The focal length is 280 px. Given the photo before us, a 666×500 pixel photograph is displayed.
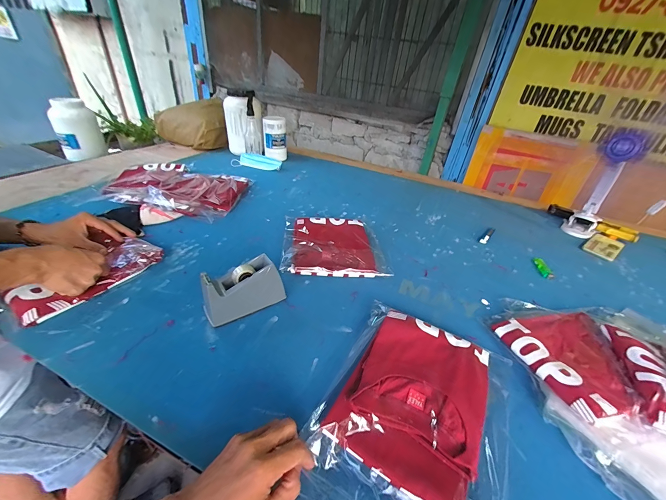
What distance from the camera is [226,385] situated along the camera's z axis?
0.41 m

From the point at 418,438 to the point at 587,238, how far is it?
93.3 centimetres

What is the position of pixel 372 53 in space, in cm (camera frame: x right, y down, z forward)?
(19.0, -95.3, 135.5)

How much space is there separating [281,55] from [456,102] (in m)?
0.96

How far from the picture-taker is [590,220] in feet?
2.97

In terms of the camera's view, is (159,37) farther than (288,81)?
Yes

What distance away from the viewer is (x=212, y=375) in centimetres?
41.6

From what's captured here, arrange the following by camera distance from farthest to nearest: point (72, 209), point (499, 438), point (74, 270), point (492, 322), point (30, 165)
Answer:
point (30, 165), point (72, 209), point (492, 322), point (74, 270), point (499, 438)

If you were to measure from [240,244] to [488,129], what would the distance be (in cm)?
113.1

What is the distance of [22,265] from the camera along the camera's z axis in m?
0.42

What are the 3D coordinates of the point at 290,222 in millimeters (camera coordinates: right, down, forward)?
(-117, -77, 776)

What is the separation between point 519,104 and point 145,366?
4.776 feet

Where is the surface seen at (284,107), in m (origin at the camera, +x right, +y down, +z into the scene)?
(-0.283, -0.828, 1.623)

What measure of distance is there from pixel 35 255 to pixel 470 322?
29.86 inches

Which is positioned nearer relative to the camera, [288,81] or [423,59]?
[423,59]

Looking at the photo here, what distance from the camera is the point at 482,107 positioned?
119.7cm

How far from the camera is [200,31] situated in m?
1.58

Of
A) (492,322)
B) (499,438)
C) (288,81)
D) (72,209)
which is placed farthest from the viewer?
(288,81)

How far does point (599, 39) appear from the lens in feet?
3.15

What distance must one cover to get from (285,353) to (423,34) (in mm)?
1434

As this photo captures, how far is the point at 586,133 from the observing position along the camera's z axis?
1076 mm

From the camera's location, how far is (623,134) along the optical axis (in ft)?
2.49

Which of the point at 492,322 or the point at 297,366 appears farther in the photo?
the point at 492,322
